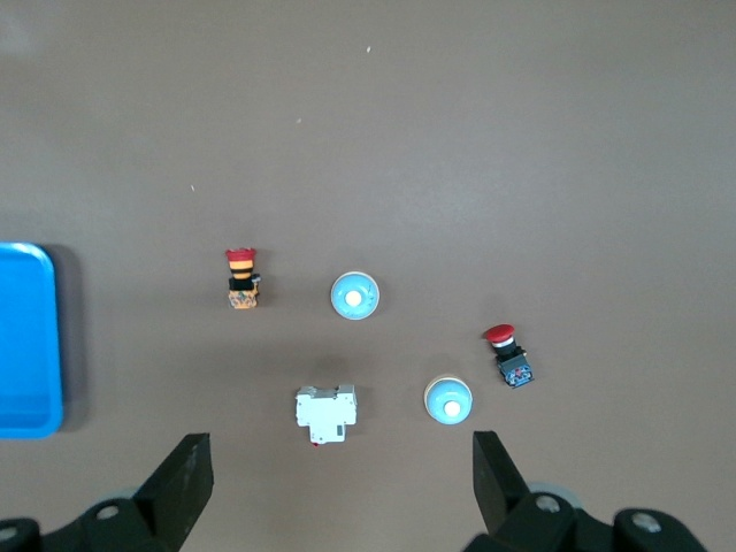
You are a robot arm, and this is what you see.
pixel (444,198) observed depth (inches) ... 23
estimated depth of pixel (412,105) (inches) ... 23
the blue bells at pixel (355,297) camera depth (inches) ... 22
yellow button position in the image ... Yellow button not found
